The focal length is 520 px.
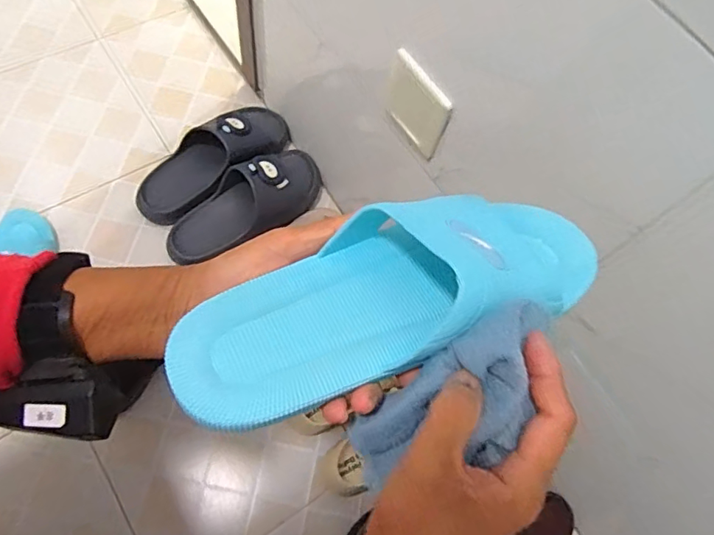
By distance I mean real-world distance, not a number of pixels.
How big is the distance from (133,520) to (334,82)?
0.762m

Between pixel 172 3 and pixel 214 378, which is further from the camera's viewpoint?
pixel 172 3

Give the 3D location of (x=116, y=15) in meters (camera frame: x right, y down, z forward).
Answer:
(-0.488, -0.513, 1.051)

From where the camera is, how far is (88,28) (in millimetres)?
1027

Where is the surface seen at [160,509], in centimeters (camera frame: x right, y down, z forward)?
(-27.3, 33.6, 72.0)

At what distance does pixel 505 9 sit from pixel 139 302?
2.402ft

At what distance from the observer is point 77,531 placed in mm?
697

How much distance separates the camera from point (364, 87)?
0.911 meters

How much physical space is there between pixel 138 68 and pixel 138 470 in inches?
28.75

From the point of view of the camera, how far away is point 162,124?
0.948 meters

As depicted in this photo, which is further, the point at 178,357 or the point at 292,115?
the point at 292,115

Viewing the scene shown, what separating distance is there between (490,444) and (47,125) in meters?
0.996

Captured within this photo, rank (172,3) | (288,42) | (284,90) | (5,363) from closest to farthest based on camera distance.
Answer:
(5,363) → (288,42) → (284,90) → (172,3)

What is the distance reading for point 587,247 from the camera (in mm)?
320

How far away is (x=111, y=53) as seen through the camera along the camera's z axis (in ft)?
3.325

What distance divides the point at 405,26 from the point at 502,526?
771 mm

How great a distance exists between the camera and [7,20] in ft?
3.323

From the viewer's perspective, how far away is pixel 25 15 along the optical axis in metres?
1.021

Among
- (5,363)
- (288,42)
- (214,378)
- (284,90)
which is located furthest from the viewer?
(284,90)

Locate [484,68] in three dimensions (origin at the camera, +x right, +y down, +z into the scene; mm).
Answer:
(214, -335, 876)

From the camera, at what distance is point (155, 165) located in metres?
0.909

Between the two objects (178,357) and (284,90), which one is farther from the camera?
(284,90)

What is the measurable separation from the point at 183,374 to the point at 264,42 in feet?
2.526
